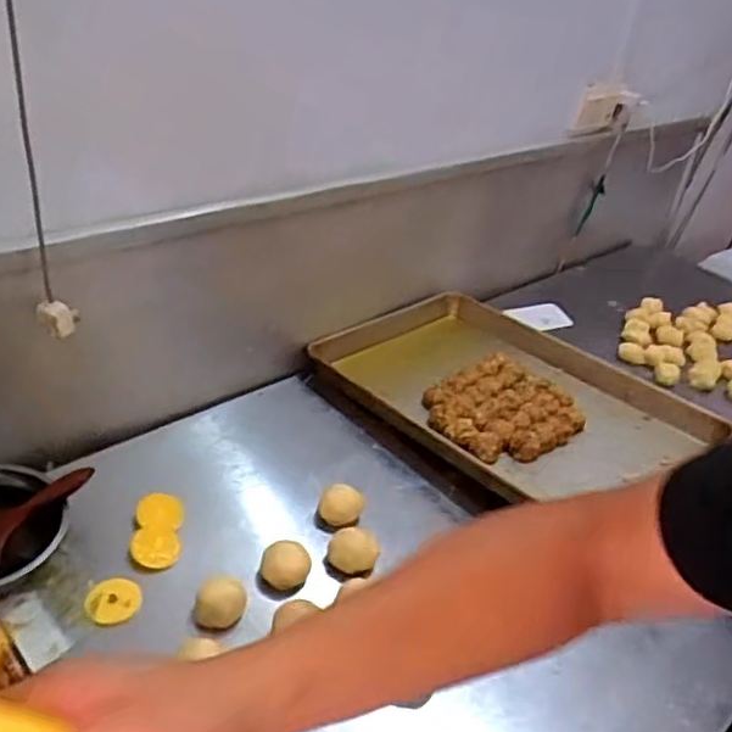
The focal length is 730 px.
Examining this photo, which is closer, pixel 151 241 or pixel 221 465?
pixel 151 241

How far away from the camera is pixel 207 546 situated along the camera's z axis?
0.907 meters

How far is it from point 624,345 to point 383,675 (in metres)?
1.074

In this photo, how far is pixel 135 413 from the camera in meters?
1.059

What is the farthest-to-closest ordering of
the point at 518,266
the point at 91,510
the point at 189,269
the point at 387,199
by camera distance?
the point at 518,266 > the point at 387,199 > the point at 189,269 > the point at 91,510

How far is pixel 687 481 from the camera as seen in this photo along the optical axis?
0.403m

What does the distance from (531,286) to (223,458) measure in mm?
889

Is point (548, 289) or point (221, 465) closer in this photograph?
point (221, 465)

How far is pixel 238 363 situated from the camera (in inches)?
46.36

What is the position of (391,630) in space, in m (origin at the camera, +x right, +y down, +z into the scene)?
(0.014, 0.146, 0.405)

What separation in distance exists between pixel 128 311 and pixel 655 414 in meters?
0.819

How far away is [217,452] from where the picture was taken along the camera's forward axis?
1045 mm

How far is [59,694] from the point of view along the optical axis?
0.330m

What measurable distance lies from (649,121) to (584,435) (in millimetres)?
844

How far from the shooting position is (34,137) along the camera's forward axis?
755 mm

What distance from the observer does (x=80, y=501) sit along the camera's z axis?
89.1 cm

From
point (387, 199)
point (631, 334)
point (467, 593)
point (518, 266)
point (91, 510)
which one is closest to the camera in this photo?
point (467, 593)

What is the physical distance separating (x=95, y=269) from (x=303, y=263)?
362 millimetres

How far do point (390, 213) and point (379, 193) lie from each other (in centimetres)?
7.0

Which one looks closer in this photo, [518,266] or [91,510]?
[91,510]

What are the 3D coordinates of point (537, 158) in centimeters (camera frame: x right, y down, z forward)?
(32.0, -38.6, 135.1)

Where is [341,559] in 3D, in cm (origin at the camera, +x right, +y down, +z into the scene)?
(-2.9, 23.5, 88.7)

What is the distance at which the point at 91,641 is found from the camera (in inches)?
30.52
